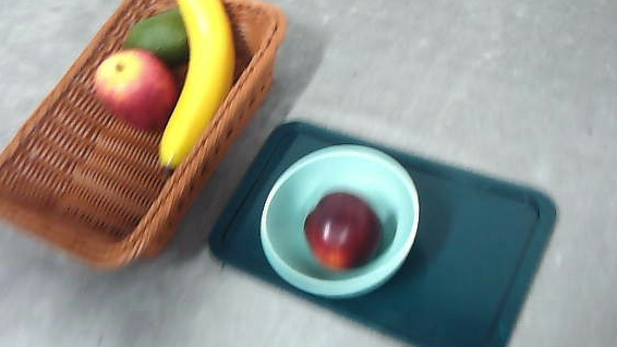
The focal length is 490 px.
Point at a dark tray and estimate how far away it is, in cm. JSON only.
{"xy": [452, 299], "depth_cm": 38.2}
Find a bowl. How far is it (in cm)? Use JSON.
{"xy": [361, 170], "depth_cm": 39.8}
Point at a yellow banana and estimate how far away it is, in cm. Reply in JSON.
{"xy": [208, 31], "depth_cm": 43.8}
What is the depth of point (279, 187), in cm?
39.1
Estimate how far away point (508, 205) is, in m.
0.405
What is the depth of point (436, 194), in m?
0.423
